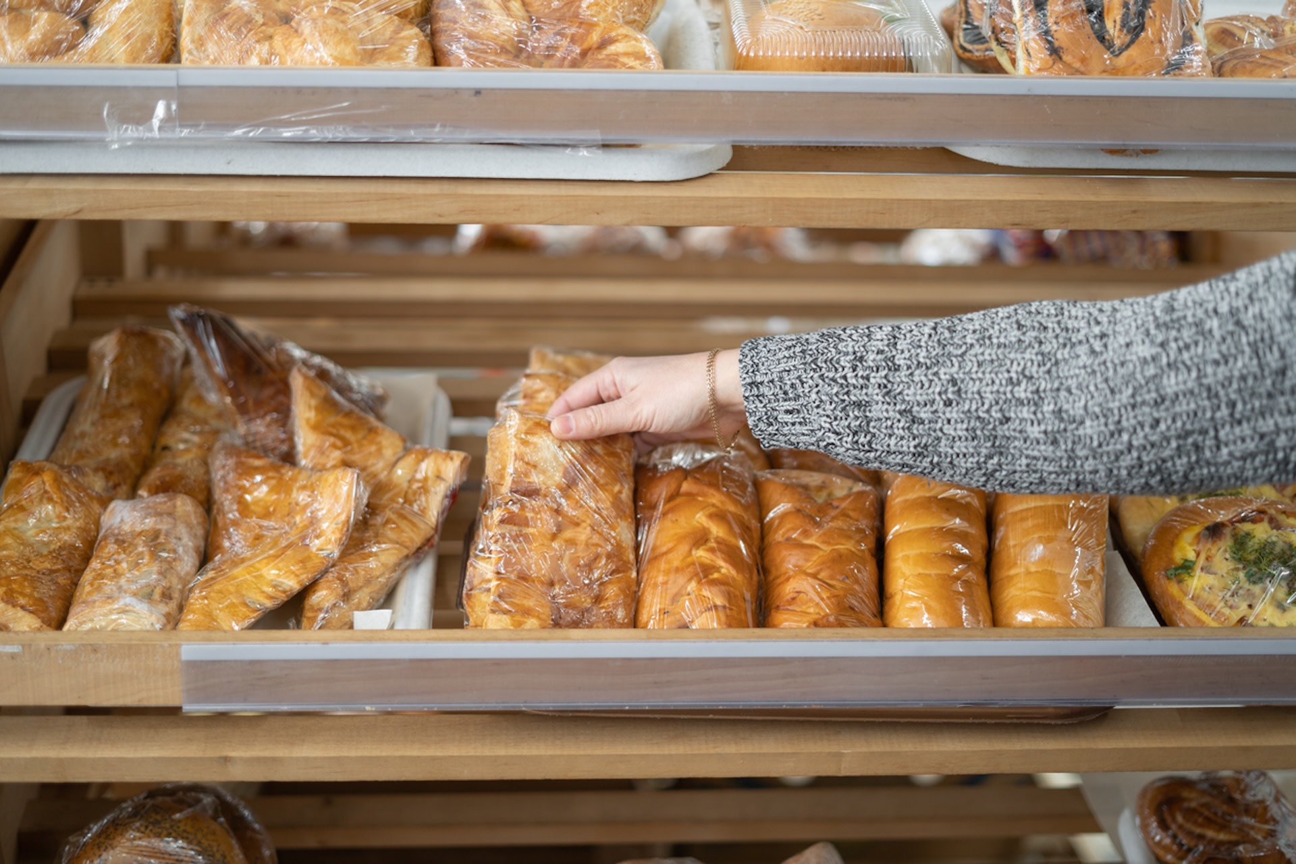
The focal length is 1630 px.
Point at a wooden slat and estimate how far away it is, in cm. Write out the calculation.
Pixel: (634, 817)
Edge pixels: (28, 817), (1093, 817)
Span in pixels = 1093 - 28 = 1065 px
True span ~ 78.9 cm
Depth = focal length * true span / span in pixels = 1630 * 78.9 / 1065 = 120.8 cm
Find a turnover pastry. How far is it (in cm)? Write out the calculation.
Pixel: (267, 535)
Edge pixels: (196, 628), (333, 468)
Span in pixels = sqrt((333 - 196)**2 + (628 - 468)**2) = 211 px
True span ~ 12.6 cm
Depth = focal length * true span / span in pixels = 1630 * 12.6 / 211 = 97.3 cm
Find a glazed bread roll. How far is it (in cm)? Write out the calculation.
Pixel: (697, 539)
Edge pixels: (694, 445), (701, 628)
Span in pixels = sqrt((701 - 694)**2 + (628 - 445)**2) = 183 px
True span ~ 11.2 cm
Depth = focal length * true span / span in pixels = 1630 * 11.2 / 183 = 99.8 cm
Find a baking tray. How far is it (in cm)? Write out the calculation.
Pixel: (403, 415)
Edge pixels: (34, 418), (435, 555)
Span in pixels = sqrt((435 - 34)**2 + (555 - 418)**2) = 424 px
True span ~ 29.0 cm
Depth = focal length * true span / span in pixels = 1630 * 29.0 / 424 = 111.5 cm
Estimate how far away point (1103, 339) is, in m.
0.860
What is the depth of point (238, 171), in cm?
87.4
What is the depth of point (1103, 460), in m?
0.863
